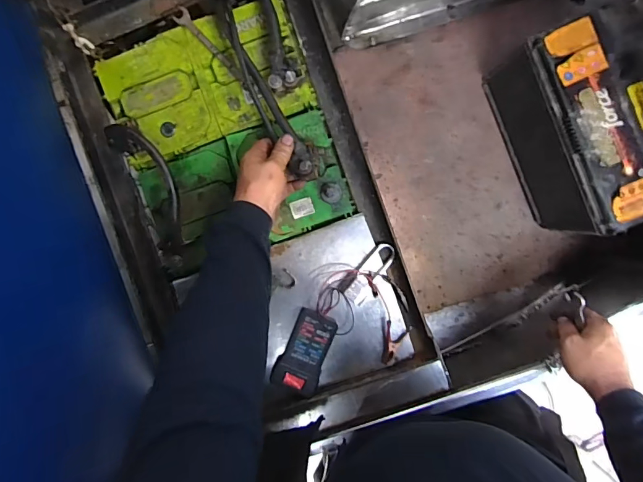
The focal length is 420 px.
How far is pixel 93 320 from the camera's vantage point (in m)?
0.512

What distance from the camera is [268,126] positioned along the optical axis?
22.71 inches

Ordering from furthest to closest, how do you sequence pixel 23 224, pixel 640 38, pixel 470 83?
1. pixel 470 83
2. pixel 640 38
3. pixel 23 224

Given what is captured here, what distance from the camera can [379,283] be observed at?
0.608m

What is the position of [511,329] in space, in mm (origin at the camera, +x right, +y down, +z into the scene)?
(357, 166, 791)

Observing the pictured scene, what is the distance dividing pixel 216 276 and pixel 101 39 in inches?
16.87

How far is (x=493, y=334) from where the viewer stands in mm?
795

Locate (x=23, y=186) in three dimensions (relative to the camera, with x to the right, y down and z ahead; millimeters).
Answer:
(-333, -60, 456)

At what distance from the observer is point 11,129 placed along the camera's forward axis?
0.451 m

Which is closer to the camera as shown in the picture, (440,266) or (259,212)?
(259,212)

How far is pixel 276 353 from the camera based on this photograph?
0.608 m

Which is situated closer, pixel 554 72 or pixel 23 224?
pixel 23 224

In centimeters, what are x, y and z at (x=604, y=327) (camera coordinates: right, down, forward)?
(36.5, 11.2, 54.8)

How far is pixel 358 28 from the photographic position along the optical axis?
77.5 cm

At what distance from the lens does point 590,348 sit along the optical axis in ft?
1.756

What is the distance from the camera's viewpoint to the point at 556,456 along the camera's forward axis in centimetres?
52.8

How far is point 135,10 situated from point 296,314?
0.498 metres

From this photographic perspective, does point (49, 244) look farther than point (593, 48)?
No

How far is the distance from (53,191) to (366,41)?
1.911 ft

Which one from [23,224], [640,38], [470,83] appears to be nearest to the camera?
[23,224]

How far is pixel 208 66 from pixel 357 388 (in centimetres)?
52.0

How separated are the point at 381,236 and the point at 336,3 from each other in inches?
17.58

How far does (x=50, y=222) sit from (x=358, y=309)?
0.411 metres
